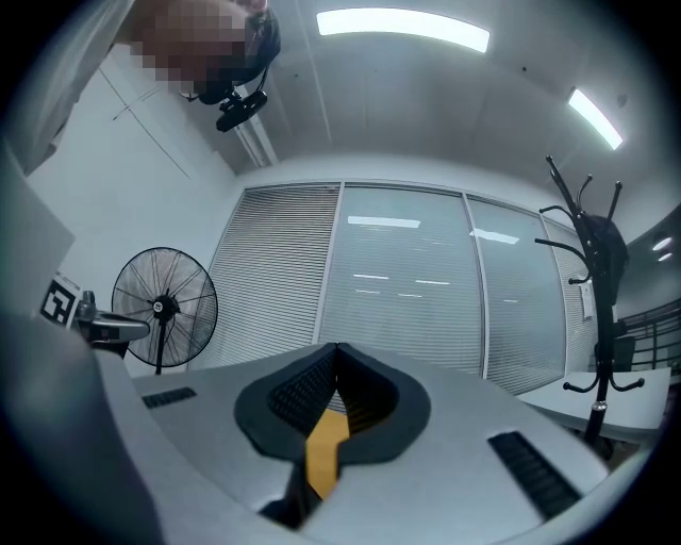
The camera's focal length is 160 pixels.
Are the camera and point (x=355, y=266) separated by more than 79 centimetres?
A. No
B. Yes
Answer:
B.
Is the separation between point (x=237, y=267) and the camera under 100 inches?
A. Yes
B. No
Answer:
A.
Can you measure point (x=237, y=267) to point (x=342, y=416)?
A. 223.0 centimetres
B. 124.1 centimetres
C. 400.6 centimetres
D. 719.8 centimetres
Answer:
B.
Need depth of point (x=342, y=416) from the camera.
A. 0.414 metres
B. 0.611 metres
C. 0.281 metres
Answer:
B.
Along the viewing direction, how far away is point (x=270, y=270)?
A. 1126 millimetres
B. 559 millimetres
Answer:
A.
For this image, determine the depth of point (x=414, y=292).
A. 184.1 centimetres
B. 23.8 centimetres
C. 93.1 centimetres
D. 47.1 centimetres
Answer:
C.
